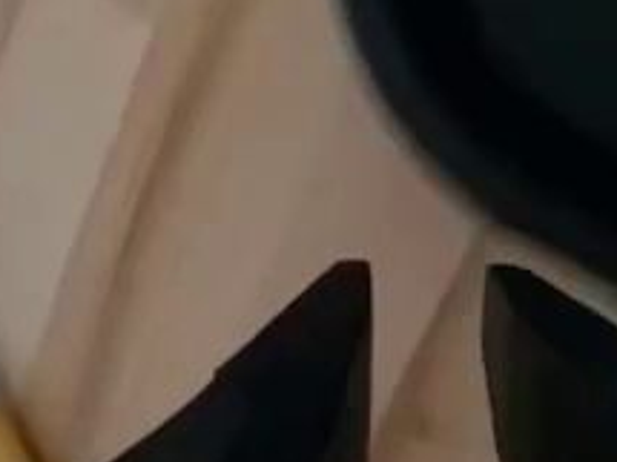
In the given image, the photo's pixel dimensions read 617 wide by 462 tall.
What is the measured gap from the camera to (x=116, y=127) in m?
0.22

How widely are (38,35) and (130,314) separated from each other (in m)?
0.07

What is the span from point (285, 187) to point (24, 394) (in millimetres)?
96

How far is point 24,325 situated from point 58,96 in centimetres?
6.0

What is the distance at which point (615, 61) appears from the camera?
170 mm

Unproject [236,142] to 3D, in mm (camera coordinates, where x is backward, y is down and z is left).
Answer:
(-209, -20, 16)

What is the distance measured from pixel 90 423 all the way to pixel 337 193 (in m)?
0.09

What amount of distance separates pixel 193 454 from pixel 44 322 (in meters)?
0.19

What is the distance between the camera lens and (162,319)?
22.5 centimetres

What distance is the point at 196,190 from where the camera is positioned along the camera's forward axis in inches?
8.48

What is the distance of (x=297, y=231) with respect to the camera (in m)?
0.20

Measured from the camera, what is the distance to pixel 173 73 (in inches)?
8.39

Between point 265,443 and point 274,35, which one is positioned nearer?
point 265,443

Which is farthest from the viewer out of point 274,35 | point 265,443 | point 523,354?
point 274,35

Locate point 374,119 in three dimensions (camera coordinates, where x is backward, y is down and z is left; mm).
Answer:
(-192, -23, -14)

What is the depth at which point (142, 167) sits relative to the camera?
0.22 meters

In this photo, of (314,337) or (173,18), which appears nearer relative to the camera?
(314,337)

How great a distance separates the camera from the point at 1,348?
0.25 m

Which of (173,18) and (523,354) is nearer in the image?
(523,354)

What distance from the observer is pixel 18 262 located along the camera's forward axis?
0.24 m

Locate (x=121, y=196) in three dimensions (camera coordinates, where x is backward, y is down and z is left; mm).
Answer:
(-225, -9, 44)

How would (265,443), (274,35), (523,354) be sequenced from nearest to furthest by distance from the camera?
(265,443) → (523,354) → (274,35)

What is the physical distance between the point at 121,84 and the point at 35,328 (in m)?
0.07
